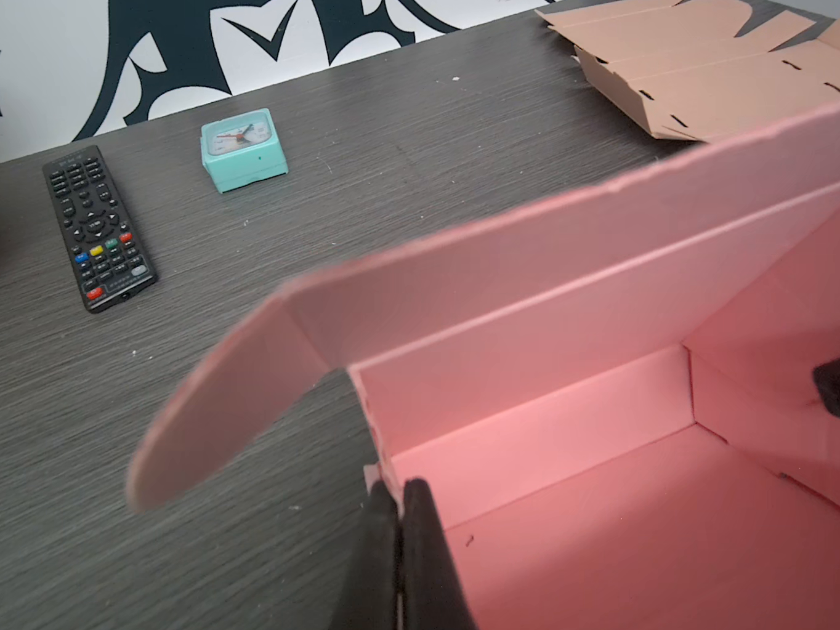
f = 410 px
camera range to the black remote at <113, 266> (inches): 11.1
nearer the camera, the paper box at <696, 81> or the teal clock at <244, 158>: teal clock
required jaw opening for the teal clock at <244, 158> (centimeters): 6.1
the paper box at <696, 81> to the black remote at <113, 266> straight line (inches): 19.8
